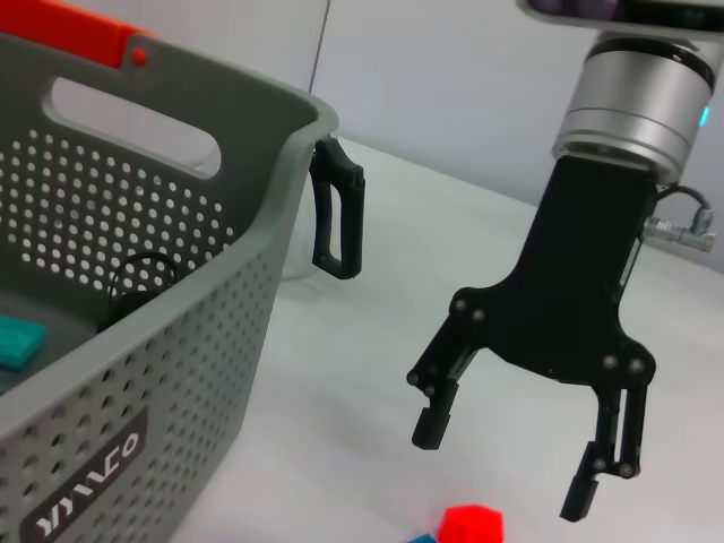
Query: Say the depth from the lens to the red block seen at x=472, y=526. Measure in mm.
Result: Estimated at 365 millimetres.
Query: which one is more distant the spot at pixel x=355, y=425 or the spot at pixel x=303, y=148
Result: Probably the spot at pixel x=355, y=425.
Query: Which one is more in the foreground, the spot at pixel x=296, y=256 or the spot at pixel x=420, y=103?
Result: The spot at pixel x=296, y=256 is nearer.
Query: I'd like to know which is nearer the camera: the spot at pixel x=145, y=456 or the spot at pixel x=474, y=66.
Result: That's the spot at pixel x=145, y=456.
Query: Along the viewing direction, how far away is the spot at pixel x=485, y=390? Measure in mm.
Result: Maybe 509 millimetres.
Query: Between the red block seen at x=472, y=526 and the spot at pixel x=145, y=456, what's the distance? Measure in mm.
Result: roughly 190 millimetres
